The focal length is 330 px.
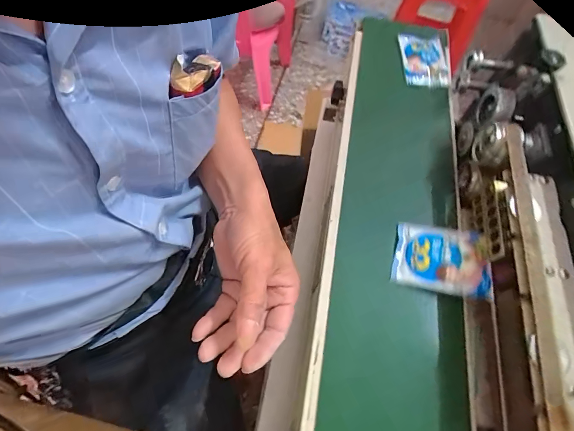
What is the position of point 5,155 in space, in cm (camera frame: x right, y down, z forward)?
(-14.0, -2.9, 16.3)

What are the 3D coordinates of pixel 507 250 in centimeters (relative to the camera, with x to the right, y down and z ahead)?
(21.2, 3.4, 31.6)

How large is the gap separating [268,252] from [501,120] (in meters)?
0.312

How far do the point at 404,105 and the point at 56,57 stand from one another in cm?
51.5

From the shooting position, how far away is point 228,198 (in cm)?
33.3

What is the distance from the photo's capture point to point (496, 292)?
12.69 inches

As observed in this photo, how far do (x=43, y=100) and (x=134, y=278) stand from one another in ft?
0.621

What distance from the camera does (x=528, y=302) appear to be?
275 millimetres

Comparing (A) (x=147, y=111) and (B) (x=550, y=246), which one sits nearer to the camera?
(A) (x=147, y=111)

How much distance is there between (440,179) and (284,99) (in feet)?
4.436

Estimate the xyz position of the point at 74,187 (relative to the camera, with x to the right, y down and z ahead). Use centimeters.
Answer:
(-13.2, -1.7, 20.5)

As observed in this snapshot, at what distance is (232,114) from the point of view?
1.273ft

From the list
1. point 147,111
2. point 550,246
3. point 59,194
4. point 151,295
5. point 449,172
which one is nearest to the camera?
point 59,194

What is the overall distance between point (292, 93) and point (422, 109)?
126.4 cm

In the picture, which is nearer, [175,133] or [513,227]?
[175,133]

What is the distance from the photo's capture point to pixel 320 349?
0.316 metres

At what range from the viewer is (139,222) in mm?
269

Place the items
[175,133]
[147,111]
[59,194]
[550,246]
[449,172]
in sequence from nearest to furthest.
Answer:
[59,194], [147,111], [175,133], [550,246], [449,172]

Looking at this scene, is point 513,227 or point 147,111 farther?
point 513,227

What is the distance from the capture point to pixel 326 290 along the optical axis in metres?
0.342

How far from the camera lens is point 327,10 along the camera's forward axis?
1800 millimetres

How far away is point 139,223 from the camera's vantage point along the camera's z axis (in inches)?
10.59

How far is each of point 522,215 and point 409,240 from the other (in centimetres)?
10.7
